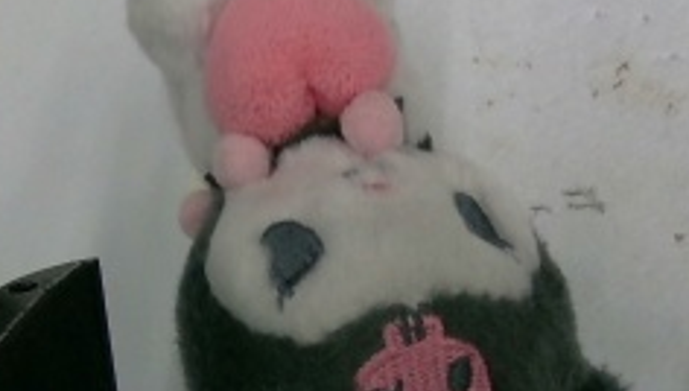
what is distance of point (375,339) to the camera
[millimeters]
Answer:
Estimated at 84 millimeters.
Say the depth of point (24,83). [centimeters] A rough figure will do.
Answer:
The depth is 16 centimeters.
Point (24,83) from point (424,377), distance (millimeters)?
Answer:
Roughly 129 millimeters in a straight line.
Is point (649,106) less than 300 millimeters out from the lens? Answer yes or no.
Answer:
yes
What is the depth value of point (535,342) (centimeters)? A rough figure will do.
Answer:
7 centimeters.
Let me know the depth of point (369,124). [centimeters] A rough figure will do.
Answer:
It's 8 centimeters away.
